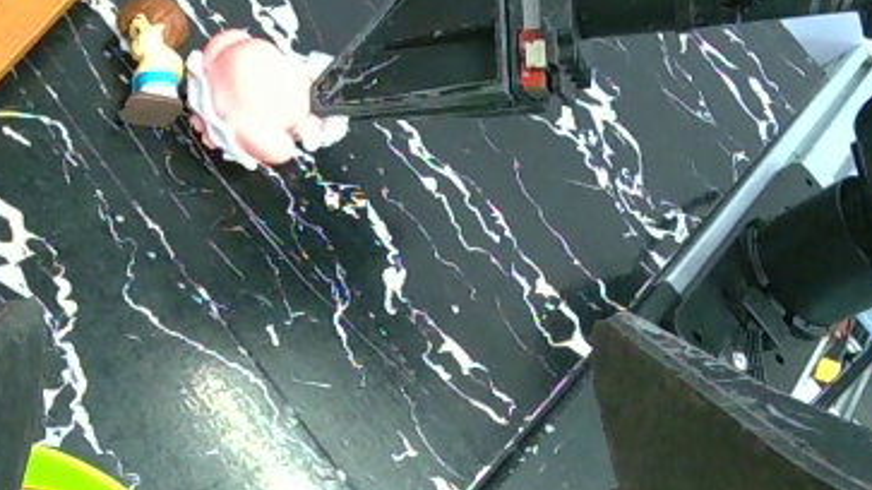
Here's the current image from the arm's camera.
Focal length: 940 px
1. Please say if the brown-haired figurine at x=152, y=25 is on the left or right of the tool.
left
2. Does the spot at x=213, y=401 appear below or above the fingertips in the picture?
below
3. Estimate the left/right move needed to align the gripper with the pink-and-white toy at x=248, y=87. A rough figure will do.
3 cm left
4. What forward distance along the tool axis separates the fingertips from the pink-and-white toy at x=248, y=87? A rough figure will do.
18 cm
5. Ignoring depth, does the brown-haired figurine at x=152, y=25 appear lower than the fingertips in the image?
no
